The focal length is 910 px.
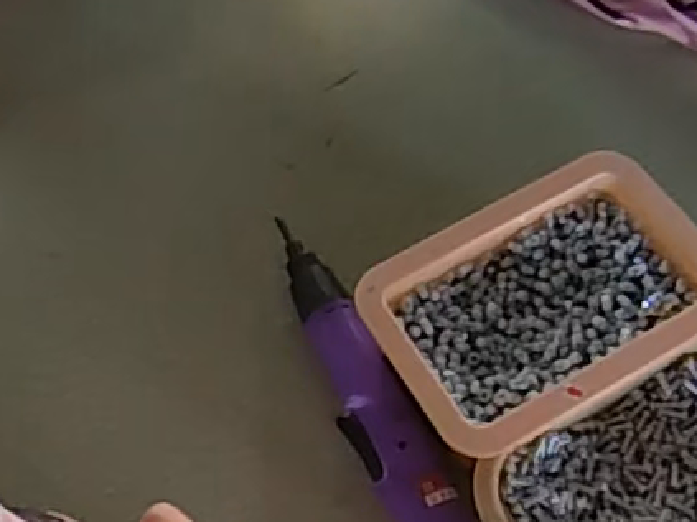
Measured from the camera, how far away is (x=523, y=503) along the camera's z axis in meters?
0.525

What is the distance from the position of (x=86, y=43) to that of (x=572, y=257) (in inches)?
23.57

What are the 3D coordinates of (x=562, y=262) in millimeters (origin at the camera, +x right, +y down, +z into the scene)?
(137, 1, 597)

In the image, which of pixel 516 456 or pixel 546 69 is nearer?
pixel 516 456

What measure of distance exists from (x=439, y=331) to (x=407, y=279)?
0.128 feet

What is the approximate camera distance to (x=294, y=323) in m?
0.648

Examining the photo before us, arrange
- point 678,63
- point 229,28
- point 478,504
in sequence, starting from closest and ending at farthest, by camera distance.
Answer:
point 478,504 → point 678,63 → point 229,28

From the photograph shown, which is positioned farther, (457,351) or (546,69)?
(546,69)

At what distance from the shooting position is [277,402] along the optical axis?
63.1 centimetres

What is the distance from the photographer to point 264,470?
614 millimetres

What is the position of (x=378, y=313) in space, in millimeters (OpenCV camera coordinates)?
(18, 32, 557)

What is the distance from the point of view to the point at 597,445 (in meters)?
0.563

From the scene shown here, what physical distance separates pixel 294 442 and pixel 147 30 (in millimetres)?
550

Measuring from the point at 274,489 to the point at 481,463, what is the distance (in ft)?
0.514

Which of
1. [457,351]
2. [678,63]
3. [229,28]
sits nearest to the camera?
[457,351]

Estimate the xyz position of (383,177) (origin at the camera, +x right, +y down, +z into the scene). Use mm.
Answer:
(30, -73, 795)

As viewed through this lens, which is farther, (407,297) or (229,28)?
(229,28)

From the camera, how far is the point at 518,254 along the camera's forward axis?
0.604m

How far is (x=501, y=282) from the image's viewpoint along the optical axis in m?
0.600

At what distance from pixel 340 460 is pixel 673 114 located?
0.424m

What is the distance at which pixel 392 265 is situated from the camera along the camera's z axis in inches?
22.96

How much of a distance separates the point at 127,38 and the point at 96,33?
3.3cm

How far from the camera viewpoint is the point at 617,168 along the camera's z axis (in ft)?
1.997
